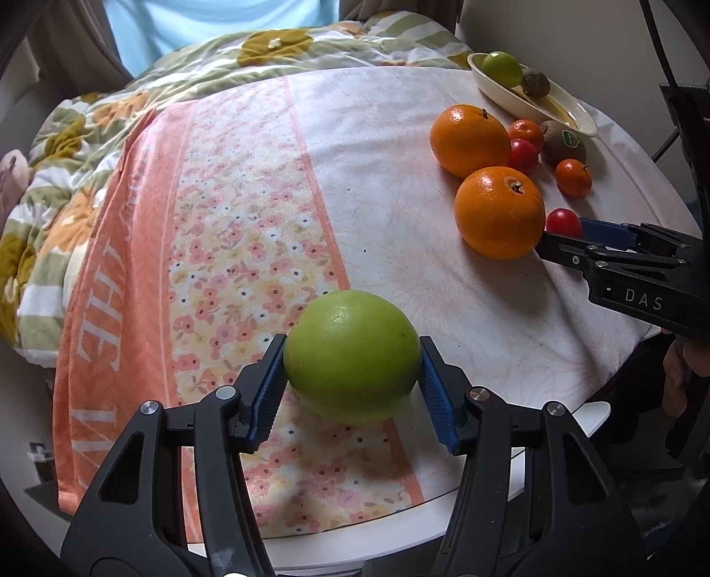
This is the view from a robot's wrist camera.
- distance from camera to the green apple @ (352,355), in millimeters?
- Approximately 79 millimeters
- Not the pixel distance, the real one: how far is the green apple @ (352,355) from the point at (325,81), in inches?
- Approximately 11.6 inches
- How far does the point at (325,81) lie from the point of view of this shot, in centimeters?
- Approximately 24.9 centimeters
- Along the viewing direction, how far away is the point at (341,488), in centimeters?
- Approximately 9.8 centimeters
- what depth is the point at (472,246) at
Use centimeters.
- Approximately 14.5 centimeters
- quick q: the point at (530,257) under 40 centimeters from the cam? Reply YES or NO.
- YES
